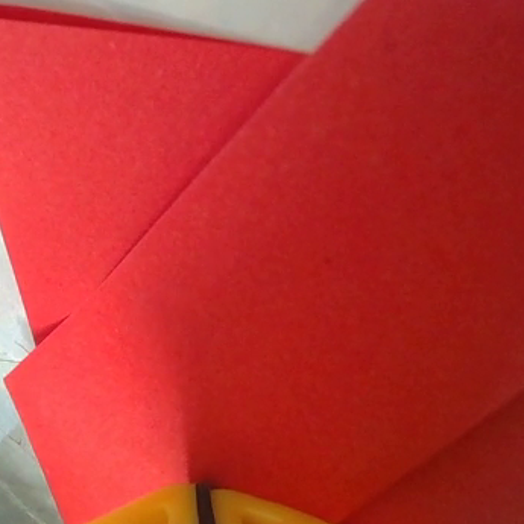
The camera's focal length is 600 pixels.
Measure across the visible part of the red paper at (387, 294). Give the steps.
Real size ≈ 3.3 cm
Opposite edges: (230, 141), (501, 405)
Size in the image = √((501 − 230)² + (405 − 141)²) = 378 px
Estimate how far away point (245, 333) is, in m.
0.07
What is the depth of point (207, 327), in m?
0.07
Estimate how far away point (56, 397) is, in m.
0.10
